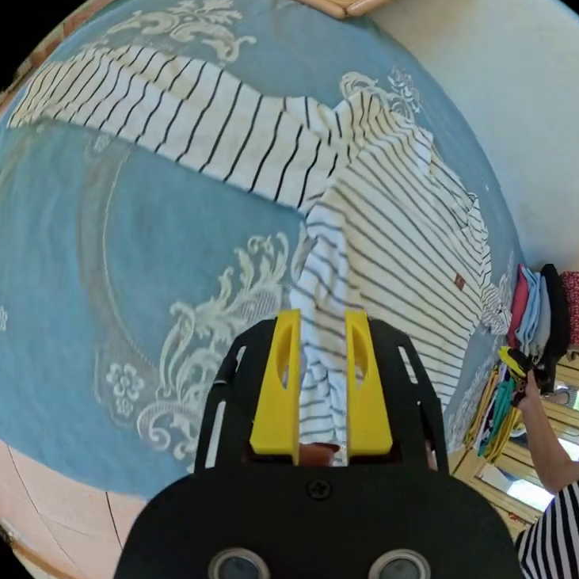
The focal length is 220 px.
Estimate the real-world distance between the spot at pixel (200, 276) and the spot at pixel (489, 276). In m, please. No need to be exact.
0.80 meters.
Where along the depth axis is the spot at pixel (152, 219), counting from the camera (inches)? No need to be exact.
9 inches.
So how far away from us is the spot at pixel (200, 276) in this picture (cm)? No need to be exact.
25 centimeters.
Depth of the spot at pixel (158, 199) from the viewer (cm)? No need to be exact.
22 centimeters.
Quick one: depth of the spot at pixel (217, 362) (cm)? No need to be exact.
26 centimeters.
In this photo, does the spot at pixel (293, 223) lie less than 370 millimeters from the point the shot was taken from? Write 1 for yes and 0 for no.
1
